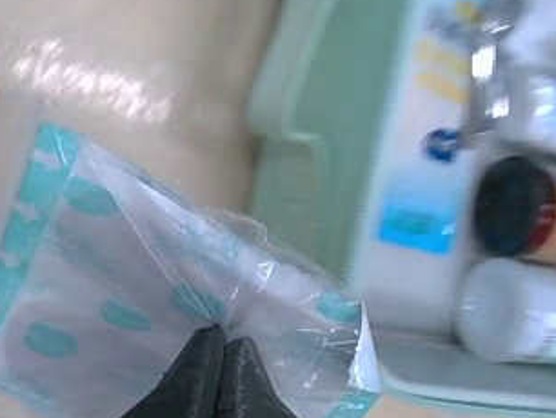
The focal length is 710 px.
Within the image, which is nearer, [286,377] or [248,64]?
[286,377]

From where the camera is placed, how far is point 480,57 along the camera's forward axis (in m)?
0.312

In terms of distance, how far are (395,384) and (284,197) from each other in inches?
2.95

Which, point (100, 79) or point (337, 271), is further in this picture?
point (100, 79)

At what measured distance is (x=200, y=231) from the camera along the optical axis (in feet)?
0.462

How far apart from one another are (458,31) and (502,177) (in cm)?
6.6

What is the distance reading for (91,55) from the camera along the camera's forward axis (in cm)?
25.6

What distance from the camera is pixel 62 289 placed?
150 millimetres

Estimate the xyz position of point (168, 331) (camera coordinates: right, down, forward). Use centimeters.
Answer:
(-2.3, 2.6, 14.9)

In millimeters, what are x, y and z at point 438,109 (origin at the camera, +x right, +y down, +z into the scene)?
(69, -42, 306)

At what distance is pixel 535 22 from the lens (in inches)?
12.40

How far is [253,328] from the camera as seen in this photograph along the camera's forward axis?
143 millimetres

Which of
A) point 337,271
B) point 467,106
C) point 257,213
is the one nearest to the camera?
point 337,271

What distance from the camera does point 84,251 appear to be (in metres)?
0.147

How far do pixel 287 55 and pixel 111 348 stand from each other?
127 millimetres

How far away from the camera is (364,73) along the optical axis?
227 mm

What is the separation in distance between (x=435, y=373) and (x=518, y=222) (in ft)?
0.276

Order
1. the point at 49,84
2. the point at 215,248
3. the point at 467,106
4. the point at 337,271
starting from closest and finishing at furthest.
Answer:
the point at 215,248, the point at 337,271, the point at 49,84, the point at 467,106

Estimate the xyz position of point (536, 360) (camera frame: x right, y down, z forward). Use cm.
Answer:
(11.3, 6.7, 31.0)

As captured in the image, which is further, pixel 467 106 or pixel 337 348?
pixel 467 106

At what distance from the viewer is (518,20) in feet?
1.027

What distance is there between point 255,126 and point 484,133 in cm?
11.6

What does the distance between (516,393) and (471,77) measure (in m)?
0.135
